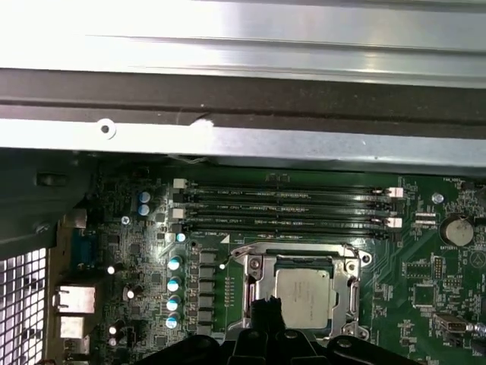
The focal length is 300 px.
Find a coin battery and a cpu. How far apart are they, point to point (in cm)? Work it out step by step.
Coin battery: pixel (457, 230), depth ≈ 21.6 cm
Cpu: pixel (302, 293), depth ≈ 21.2 cm
Gap across the image ≈ 12.1 cm
Depth gap = 21.6 - 21.2 = 0.4 cm
Distance = sqrt(gap across the image^2 + depth gap^2) = sqrt(12.1^2 + 0.4^2) = 12.1 cm
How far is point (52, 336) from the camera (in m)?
0.187
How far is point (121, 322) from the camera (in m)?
0.216
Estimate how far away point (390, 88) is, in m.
0.070
